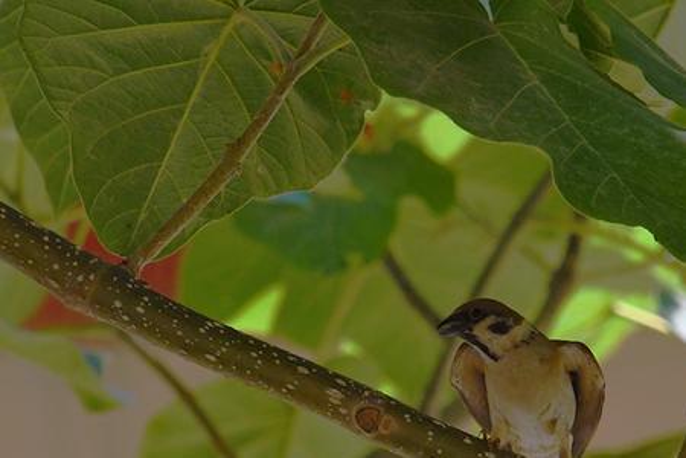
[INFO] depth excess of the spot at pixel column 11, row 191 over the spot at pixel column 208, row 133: 22 centimetres.
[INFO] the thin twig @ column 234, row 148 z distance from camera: 74 centimetres.
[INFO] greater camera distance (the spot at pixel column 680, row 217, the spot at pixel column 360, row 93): The spot at pixel column 360, row 93.
